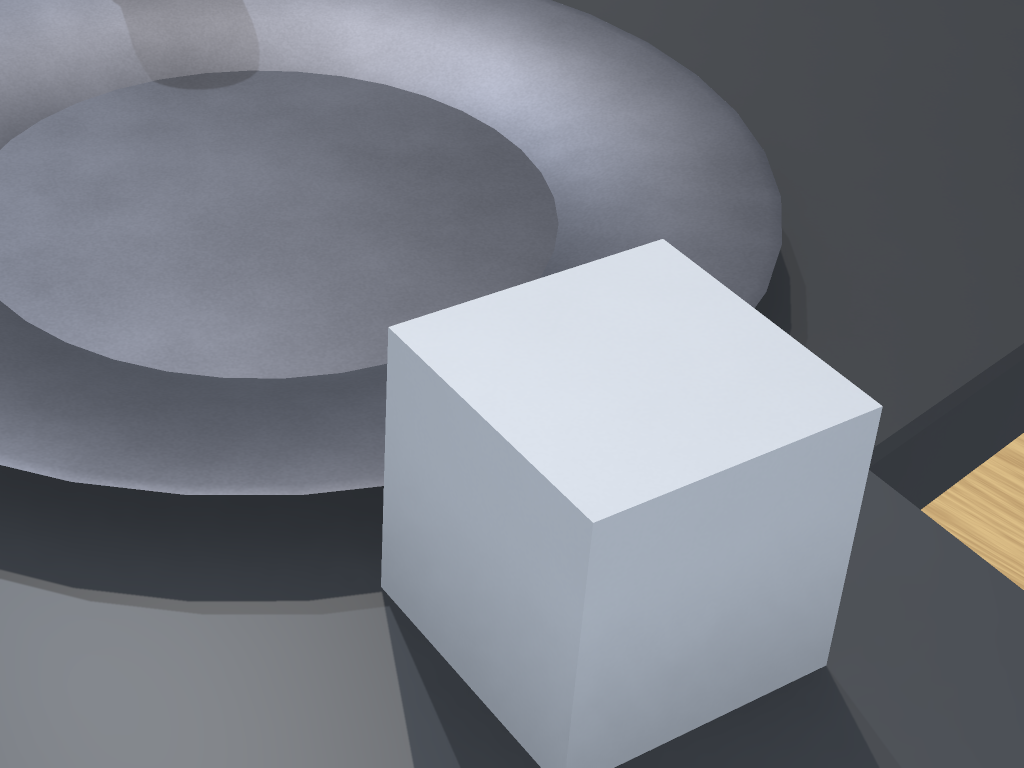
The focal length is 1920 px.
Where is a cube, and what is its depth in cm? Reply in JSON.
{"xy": [619, 501], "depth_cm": 28.0}
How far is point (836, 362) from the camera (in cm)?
41.2
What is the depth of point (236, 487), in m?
0.34
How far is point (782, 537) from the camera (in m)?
0.31
